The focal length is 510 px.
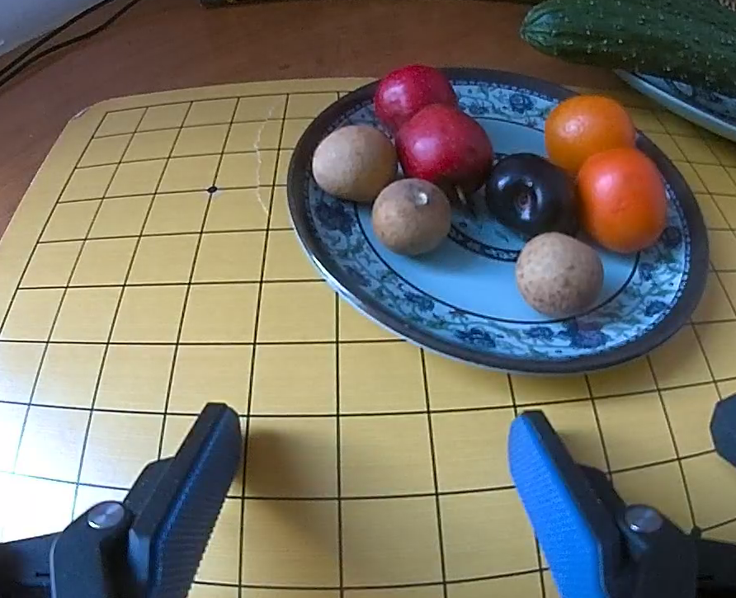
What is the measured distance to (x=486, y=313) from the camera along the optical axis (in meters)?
0.142

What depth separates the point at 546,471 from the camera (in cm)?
9.0

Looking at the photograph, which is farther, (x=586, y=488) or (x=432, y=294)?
(x=432, y=294)

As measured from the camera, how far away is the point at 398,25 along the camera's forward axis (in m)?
0.283

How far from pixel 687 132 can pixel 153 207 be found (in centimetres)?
25.7

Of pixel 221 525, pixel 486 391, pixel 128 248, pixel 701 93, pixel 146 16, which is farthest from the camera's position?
pixel 146 16

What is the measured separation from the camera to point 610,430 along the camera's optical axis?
0.408 ft

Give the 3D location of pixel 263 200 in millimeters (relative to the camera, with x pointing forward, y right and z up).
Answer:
(177, -38, 35)

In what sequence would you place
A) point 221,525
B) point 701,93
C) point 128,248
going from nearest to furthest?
1. point 221,525
2. point 128,248
3. point 701,93

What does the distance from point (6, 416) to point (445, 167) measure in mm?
157

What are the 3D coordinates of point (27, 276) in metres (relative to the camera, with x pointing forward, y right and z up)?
(0.155, -0.125, 0.007)

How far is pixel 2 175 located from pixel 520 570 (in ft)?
0.893

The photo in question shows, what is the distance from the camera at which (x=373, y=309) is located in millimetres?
128

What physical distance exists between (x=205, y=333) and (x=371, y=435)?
2.25 inches

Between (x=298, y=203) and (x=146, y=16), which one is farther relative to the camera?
(x=146, y=16)

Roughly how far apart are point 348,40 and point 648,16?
16.8 centimetres

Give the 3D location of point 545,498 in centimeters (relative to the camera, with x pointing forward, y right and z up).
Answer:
(8.9, 3.5, -3.9)

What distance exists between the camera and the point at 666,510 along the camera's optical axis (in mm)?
109

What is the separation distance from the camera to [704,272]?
13.8 centimetres

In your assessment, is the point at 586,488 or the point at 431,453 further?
the point at 431,453

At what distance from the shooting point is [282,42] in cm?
26.8

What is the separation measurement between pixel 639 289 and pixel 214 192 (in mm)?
153

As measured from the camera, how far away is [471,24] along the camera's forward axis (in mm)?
287
